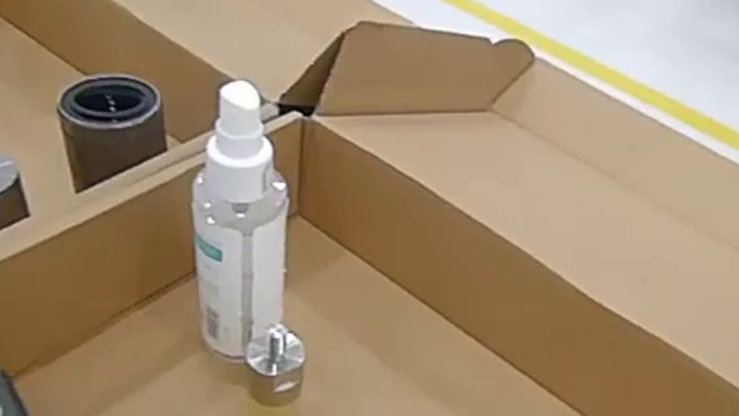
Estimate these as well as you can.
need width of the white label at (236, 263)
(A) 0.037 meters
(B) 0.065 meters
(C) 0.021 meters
A
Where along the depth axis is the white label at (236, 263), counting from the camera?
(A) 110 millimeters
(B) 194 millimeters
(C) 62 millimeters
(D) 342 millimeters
D
